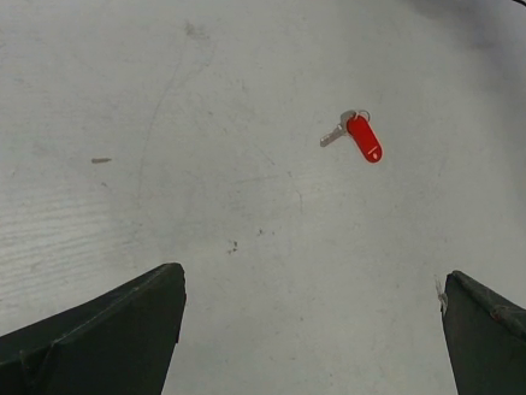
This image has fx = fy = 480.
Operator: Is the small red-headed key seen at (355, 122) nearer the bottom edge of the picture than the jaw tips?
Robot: No.
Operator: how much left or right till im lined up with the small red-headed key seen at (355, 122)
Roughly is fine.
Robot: 3 cm right.
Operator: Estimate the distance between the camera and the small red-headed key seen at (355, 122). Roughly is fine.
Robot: Approximately 44 cm.
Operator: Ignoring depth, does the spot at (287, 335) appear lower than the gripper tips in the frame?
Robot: Yes.
